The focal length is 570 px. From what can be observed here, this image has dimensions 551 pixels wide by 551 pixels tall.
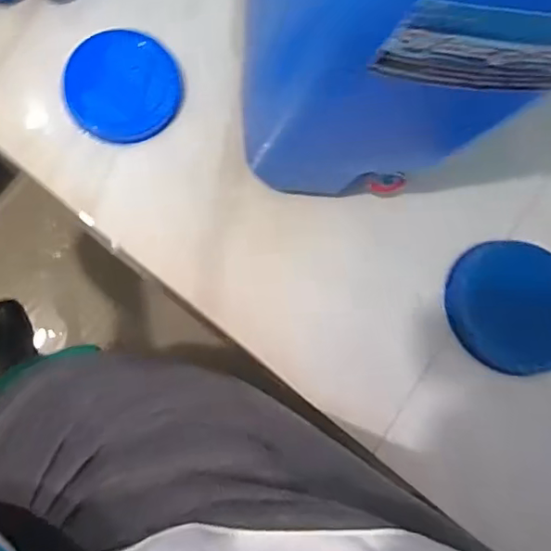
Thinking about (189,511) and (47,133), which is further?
(47,133)

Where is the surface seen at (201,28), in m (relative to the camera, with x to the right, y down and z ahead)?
(-0.077, -0.261, 0.563)

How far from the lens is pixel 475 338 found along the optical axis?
1.928ft

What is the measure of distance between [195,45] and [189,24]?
0.025 m

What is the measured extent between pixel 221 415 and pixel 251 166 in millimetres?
230

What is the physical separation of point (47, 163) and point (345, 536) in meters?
0.402

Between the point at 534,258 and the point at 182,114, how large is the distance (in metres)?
0.358

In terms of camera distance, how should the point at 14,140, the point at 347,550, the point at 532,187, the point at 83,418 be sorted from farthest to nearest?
the point at 532,187 > the point at 14,140 > the point at 83,418 > the point at 347,550

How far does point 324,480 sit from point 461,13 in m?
0.269

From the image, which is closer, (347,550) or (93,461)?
(347,550)

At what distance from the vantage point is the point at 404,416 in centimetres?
61.4

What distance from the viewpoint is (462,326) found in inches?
23.29

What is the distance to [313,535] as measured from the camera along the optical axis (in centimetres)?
32.1

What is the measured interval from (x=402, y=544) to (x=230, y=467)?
4.10 inches

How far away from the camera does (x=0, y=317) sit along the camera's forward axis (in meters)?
1.297

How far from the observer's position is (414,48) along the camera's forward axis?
28.7cm

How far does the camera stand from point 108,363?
0.469 meters

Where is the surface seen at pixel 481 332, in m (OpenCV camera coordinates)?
(0.179, 0.045, 0.583)

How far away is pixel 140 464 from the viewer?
35.2cm

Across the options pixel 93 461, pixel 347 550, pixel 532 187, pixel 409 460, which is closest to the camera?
pixel 347 550

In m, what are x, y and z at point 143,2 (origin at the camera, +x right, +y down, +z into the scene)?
(-0.141, -0.296, 0.561)

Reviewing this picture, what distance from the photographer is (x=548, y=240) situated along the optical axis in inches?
25.91

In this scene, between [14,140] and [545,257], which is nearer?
[14,140]
